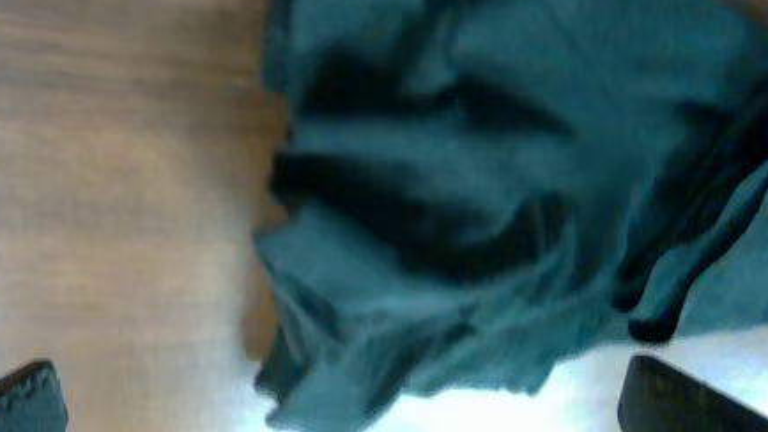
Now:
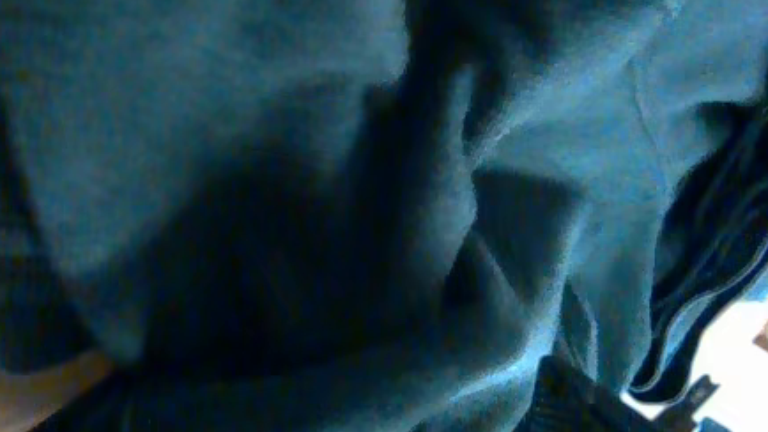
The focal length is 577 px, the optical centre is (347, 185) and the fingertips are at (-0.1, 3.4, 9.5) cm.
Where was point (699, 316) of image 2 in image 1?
[691, 268]
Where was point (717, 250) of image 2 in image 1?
[695, 215]
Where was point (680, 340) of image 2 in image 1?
[671, 287]
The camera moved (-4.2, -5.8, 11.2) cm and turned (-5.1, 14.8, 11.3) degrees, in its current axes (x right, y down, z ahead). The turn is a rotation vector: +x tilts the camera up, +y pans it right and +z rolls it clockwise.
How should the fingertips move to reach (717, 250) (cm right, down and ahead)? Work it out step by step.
Match in image 1: (695, 215)
Lens distortion: small
With the camera's turn undone = (695, 215) rotated by (5.1, -14.8, -11.3) degrees = (512, 115)
Parallax in x = 512 - 717 = -205 px
Pixels from centre = 512 - 347 = 165 px
Depth = (focal length · move right - pixels from centre · move ahead) / parallax = (577 · (-4.2) - 165 · 11.2) / (-205) = (-2423.4 - 1848) / (-205) = -4271.4 / (-205) = 20.8 cm
Right of the camera ≈ 13.5 cm
Down from the camera ≈ 2.4 cm
From the fingertips = (right, down, depth) - fingertips = (13.5, 2.4, 20.8) - (-0.1, 3.4, 9.5) = (13.6, -1.0, 11.3) cm
Is that point where the fingertips would close? no
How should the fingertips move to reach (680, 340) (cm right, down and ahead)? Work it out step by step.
Match in image 1: (671, 287)
Lens distortion: small
With the camera's turn undone = (671, 287) rotated by (5.1, -14.8, -11.3) degrees = (503, 183)
Parallax in x = 503 - 680 = -177 px
Pixels from centre = 503 - 347 = 156 px
Depth = (focal length · move right - pixels from centre · move ahead) / parallax = (577 · (-4.2) - 156 · 11.2) / (-177) = (-2423.4 - 1747.2) / (-177) = -4170.6 / (-177) = 23.6 cm
Right of the camera ≈ 13.8 cm
Down from the camera ≈ 6.4 cm
From the fingertips = (right, down, depth) - fingertips = (13.8, 6.4, 23.6) - (-0.1, 3.4, 9.5) = (13.9, 3.0, 14.1) cm
Is that point where the fingertips would close? no
